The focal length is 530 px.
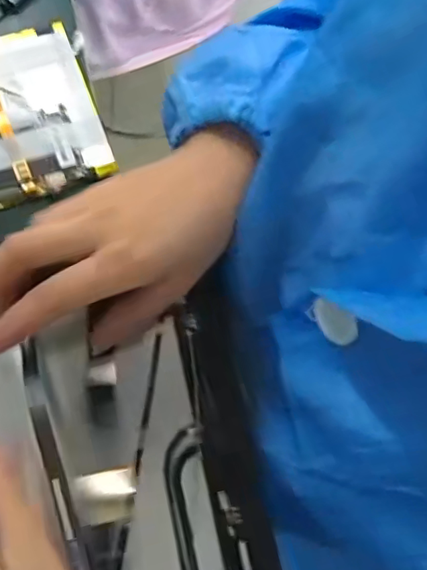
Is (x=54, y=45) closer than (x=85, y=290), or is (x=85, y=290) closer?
(x=85, y=290)

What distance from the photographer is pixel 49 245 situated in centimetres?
22.7

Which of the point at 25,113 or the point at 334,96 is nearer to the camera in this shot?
the point at 334,96

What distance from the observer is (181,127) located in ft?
0.911

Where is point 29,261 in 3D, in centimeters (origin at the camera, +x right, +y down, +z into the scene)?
(-8.2, -1.1, 22.5)

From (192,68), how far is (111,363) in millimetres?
177

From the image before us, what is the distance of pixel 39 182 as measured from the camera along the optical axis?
302mm

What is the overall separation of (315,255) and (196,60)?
150 mm

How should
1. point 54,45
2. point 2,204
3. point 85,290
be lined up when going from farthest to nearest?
point 54,45
point 2,204
point 85,290

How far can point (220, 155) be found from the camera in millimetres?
262

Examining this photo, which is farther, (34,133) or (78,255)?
(34,133)

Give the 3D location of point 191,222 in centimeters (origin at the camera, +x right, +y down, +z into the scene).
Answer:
(-1.1, -3.0, 24.3)

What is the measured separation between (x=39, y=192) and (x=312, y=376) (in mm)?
186

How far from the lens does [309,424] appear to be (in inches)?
8.86

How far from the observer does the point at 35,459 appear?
21.6 centimetres

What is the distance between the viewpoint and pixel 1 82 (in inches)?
12.54

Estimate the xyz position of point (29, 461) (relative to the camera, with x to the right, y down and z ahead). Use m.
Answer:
(-0.076, 0.071, 0.215)

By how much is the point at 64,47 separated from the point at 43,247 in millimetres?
187

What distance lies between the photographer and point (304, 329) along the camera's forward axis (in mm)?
232

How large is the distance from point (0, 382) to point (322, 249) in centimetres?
15.5

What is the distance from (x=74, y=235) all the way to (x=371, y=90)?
134 mm

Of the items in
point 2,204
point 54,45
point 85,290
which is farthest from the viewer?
point 54,45

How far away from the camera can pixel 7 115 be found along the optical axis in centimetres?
31.1
